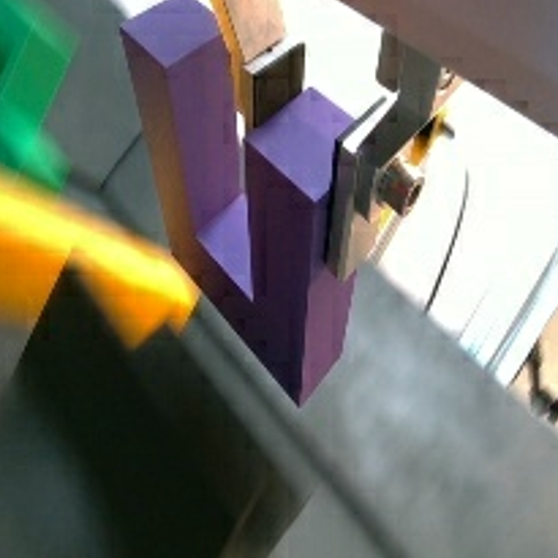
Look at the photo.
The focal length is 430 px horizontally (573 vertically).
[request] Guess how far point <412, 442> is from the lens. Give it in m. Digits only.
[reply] 0.385
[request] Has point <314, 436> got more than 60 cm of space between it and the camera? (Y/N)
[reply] N
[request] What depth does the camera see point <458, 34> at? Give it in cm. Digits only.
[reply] 6.9
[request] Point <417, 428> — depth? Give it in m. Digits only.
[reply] 0.393
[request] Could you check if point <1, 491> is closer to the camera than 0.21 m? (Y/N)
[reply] Y
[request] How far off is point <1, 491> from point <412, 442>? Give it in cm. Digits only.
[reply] 32.9
